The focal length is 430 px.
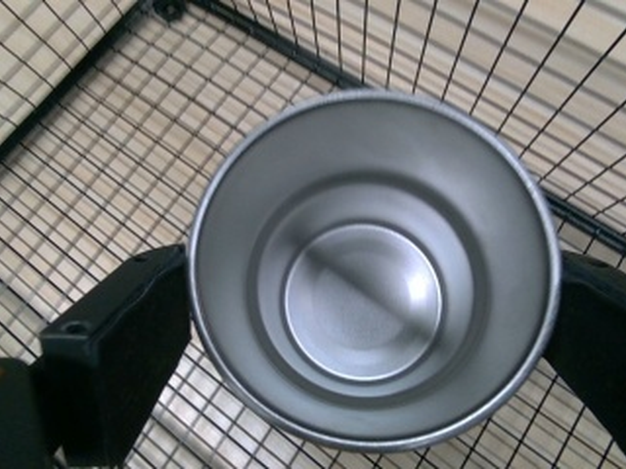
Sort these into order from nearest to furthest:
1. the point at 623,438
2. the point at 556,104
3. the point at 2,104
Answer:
1. the point at 623,438
2. the point at 556,104
3. the point at 2,104

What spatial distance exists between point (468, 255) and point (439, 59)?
13.7cm

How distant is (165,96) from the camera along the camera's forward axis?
21.0 centimetres

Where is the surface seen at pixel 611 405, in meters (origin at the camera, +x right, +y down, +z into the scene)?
(0.047, 0.027, 0.066)

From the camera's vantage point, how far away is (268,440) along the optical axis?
0.541 feet

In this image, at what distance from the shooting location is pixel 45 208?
200 millimetres

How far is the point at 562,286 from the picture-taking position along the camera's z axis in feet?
0.25

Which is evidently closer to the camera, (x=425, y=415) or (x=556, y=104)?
(x=425, y=415)

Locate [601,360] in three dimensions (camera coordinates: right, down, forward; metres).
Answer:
(0.047, 0.020, 0.068)

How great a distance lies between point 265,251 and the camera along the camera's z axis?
0.10m

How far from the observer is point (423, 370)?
97 mm

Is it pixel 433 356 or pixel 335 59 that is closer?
pixel 433 356

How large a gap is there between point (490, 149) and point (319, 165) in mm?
36

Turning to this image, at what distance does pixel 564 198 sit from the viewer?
0.583 feet

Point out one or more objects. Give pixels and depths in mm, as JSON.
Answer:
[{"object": "cup", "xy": [364, 294], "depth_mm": 105}]

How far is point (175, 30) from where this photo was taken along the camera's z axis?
218mm

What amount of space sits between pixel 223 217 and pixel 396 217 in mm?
41

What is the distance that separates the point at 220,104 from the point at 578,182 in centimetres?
16.5
